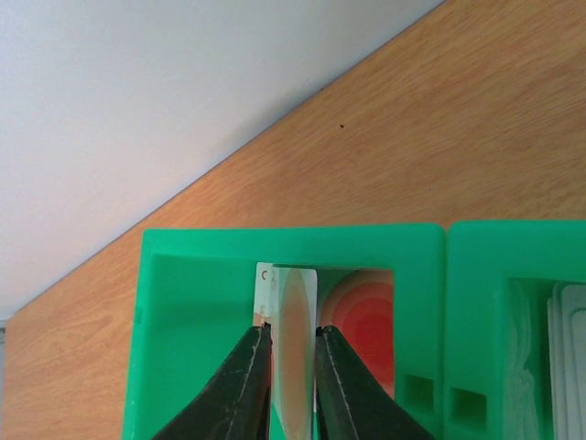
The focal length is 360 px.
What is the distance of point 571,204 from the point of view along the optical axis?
0.12m

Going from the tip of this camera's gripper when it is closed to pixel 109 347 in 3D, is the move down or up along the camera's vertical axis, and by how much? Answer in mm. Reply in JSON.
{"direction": "down", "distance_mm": 80}

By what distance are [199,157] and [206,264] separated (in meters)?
0.10

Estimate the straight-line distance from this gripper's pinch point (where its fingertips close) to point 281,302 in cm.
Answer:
1.1

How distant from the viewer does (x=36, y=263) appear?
347 millimetres

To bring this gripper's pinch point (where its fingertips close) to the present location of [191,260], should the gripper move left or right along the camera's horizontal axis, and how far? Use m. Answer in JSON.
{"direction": "left", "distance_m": 0.043}

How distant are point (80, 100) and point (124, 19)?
5.3cm

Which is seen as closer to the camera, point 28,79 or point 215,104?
point 28,79

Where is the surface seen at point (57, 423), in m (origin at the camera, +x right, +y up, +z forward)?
(-0.233, -0.206, 0.356)

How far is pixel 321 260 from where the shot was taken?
92 millimetres

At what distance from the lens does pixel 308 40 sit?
16.8 centimetres

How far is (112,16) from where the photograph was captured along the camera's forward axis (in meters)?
0.14

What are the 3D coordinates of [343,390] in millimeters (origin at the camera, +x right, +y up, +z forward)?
(10, -31, 64)

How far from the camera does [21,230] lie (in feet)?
0.91

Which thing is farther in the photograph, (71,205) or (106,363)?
(106,363)

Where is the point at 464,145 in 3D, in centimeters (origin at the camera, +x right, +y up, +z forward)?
(7.2, 3.0, 14.7)

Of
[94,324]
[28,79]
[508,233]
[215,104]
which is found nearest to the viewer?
[508,233]

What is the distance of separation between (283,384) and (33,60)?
15.8 cm

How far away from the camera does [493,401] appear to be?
0.206 feet

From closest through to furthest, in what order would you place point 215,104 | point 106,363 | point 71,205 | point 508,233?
point 508,233
point 215,104
point 71,205
point 106,363

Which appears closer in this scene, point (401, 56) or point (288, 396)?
point (288, 396)

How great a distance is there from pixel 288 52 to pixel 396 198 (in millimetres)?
86

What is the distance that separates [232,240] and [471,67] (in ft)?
0.40

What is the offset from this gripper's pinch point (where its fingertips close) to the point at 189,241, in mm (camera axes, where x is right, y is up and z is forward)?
(-36, 25, 33)

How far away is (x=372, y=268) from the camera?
0.08 m

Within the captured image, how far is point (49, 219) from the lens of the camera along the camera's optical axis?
0.27 m

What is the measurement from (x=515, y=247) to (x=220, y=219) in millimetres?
194
